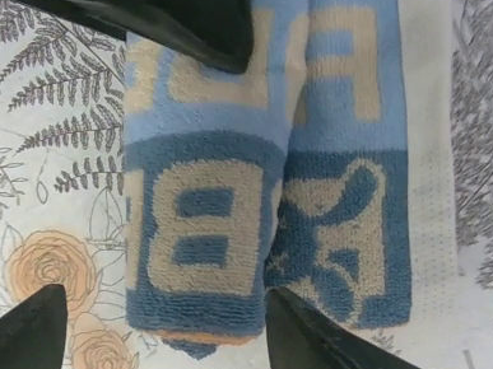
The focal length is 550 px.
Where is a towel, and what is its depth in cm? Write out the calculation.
Pixel: (288, 155)
Edges: (126, 157), (450, 149)
Size in the image = sqrt((450 - 126)^2 + (157 - 149)^2) = 324 px
Actual size: about 11.9 cm
Distance = focal length * actual size / size in the image = 550 * 11.9 / 324 = 20.2 cm
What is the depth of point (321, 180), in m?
0.194
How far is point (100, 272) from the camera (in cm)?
23.2
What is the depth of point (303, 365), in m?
0.108
